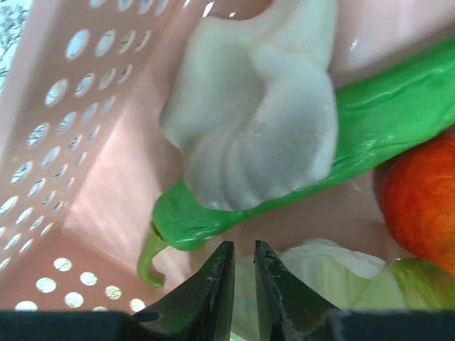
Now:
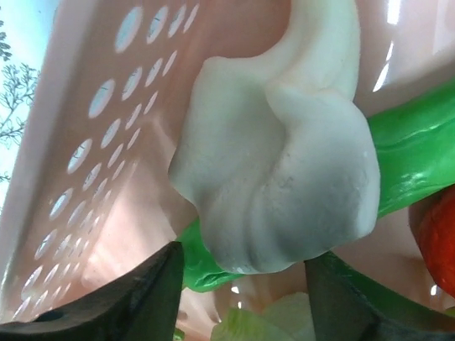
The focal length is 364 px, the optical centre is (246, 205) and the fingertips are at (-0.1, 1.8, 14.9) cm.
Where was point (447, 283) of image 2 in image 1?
[400, 230]
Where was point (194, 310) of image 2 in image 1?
[168, 266]
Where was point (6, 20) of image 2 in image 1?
out of view
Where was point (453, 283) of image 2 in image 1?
[405, 229]
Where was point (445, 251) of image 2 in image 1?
[399, 200]
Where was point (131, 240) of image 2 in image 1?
[116, 183]
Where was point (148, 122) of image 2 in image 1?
[139, 69]
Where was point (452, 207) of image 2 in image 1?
[407, 161]
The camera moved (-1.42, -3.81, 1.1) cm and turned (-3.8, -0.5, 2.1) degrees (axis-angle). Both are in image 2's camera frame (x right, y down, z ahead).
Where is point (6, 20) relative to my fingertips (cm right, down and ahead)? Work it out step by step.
In image 1: out of view, so can't triangulate
Estimated depth ~ 13.2 cm
Right of the camera = (x - centre x) * depth / focal length = (6 - 246) * 13.2 / 364 = -8.7 cm
Down from the camera = (y - centre y) * depth / focal length = (20 - 205) * 13.2 / 364 = -6.7 cm
From the fingertips = (right, down, depth) - fingertips = (-8.7, -6.7, 13.2) - (-0.1, 1.8, 14.9) = (-8.6, -8.5, -1.7) cm
If I closed now, would that point be between the fingertips? no
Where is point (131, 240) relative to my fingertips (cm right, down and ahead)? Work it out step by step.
In image 1: (116, 183)
Lens distortion: small
With the camera's turn undone = (116, 183) rotated by (3.8, 0.5, -2.1) degrees = (118, 163)
Parallax in y = 163 - 240 = -77 px
Pixels from centre = 163 - 205 = -42 px
Depth = (focal length * move down - pixels from centre * move ahead) / parallax = (364 * (-3.81) - (-42) * 1.1) / (-77) = (-1386.84 - (-46.2)) / (-77) = -1340.64 / (-77) = 17.4 cm
Right of the camera = (x - centre x) * depth / focal length = (131 - 246) * 17.4 / 364 = -5.5 cm
Down from the camera = (y - centre y) * depth / focal length = (240 - 205) * 17.4 / 364 = 1.7 cm
From the fingertips = (right, down, depth) - fingertips = (-5.5, 1.7, 17.4) - (-0.1, 1.8, 14.9) = (-5.4, -0.1, 2.5) cm
If I closed now, would that point be between the fingertips? no
